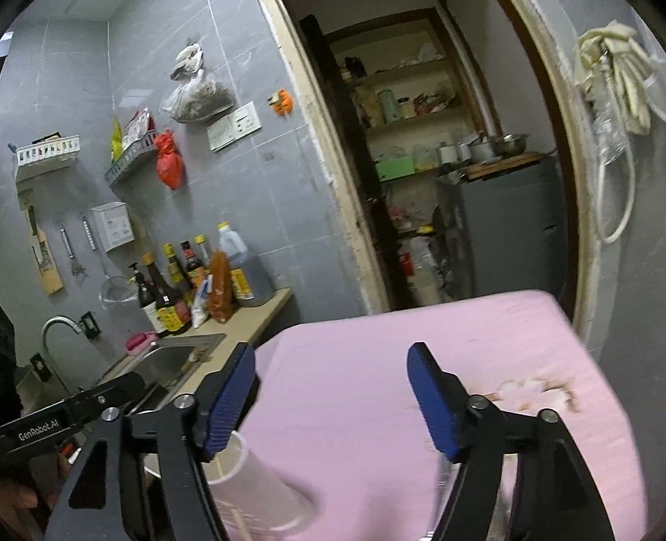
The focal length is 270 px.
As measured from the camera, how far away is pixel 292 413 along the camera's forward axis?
0.337 meters

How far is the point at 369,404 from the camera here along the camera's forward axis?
12.68 inches

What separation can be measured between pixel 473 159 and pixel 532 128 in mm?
371

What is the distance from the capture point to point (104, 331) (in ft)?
2.104

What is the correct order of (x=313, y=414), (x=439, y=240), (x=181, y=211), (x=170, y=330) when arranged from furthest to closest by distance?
1. (x=439, y=240)
2. (x=181, y=211)
3. (x=170, y=330)
4. (x=313, y=414)

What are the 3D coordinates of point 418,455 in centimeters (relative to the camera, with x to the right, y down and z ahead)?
(9.1, 19.5, 22.8)

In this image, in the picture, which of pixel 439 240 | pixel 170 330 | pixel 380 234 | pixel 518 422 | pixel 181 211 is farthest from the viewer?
pixel 439 240

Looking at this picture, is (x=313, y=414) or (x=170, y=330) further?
(x=170, y=330)

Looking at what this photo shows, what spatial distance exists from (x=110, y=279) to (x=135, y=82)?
2.507 feet

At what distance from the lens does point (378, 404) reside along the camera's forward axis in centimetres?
31.9

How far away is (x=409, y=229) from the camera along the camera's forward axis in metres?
1.917

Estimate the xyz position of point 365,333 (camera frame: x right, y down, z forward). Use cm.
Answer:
(5.3, 10.3, 43.6)

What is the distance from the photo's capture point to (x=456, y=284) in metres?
1.514

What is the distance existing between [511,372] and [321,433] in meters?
0.256

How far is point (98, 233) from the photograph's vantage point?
0.672m

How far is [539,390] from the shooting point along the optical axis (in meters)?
0.229

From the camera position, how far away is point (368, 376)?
1.206ft

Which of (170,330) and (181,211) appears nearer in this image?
(170,330)

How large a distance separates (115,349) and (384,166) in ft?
5.747

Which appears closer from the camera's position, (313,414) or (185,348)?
(313,414)

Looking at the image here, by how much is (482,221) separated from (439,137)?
1104 millimetres

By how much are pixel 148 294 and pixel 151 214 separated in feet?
1.083

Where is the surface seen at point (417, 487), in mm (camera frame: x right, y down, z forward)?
(84, 209, 192)
